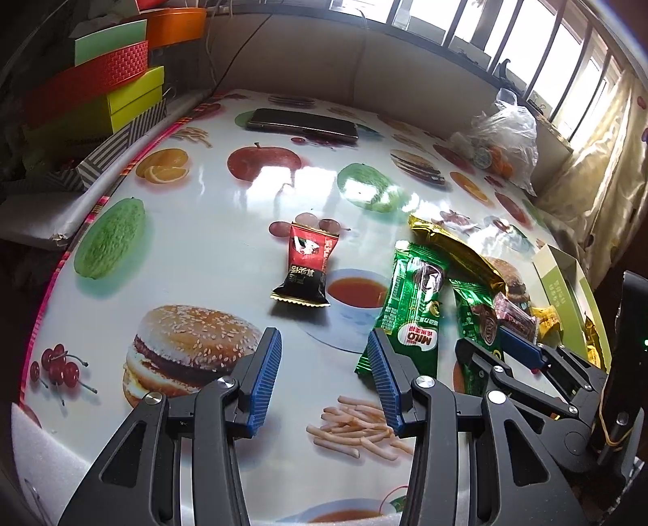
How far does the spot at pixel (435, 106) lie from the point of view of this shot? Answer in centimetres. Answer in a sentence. The range from the camera to the spot at pixel (435, 106) is 45.1 centimetres.
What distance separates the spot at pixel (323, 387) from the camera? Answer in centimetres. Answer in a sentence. The estimated depth of the spot at pixel (323, 387) from the camera is 13.7 centimetres.
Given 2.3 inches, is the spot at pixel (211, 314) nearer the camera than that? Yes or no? no
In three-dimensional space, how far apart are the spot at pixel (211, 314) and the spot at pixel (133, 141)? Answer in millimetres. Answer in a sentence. As the crow flies, the spot at pixel (211, 314) to the spot at pixel (133, 141) is 318 millimetres.
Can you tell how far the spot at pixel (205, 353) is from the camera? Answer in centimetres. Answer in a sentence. Relative to the camera, the spot at pixel (205, 353) sits at a depth of 13.2 centimetres.
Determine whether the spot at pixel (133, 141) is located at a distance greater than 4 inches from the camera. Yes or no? yes
